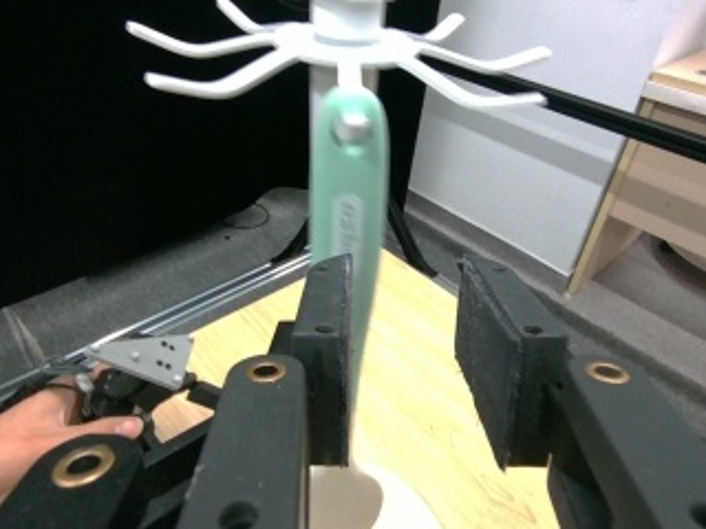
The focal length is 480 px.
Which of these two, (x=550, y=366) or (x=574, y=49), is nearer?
(x=550, y=366)

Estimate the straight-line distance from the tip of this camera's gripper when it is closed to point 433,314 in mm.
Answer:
552

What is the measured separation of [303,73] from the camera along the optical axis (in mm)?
1558

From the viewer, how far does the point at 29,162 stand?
44.66 inches

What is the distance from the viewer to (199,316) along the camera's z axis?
1.401 m

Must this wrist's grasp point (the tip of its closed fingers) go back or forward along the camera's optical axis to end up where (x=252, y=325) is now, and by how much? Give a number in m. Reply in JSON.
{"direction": "forward", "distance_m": 0.506}

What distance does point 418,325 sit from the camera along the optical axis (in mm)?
633

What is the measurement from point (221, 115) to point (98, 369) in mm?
1178

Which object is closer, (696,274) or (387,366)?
(387,366)

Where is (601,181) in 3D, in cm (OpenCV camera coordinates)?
(71.4, -23.8, 135.5)

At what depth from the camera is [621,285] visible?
1665 millimetres

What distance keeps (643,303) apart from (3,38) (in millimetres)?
1889

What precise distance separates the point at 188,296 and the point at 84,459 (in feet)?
4.990

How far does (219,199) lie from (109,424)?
1315 millimetres

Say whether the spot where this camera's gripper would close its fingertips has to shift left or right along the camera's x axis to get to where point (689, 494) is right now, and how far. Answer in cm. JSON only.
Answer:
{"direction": "right", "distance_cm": 2.2}

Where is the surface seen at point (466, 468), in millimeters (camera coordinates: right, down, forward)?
(114, 204, 475)

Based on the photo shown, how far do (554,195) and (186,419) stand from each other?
1.320 m

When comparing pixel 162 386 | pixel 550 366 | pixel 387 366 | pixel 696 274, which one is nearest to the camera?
pixel 550 366

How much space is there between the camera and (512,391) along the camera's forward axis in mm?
75

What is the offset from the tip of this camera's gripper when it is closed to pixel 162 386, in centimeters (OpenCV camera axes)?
(-16.7, 9.3, 28.2)

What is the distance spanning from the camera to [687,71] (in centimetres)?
118.1

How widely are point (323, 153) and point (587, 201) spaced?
4.896 ft

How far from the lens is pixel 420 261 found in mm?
1621

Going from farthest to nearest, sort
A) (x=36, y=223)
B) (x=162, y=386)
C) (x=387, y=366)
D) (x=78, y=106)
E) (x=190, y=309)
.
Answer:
1. (x=190, y=309)
2. (x=36, y=223)
3. (x=78, y=106)
4. (x=387, y=366)
5. (x=162, y=386)

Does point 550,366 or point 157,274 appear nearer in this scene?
point 550,366

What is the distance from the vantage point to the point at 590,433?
0.059m

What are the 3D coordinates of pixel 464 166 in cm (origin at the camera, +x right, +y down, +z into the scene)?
(39.5, -34.7, 168.5)
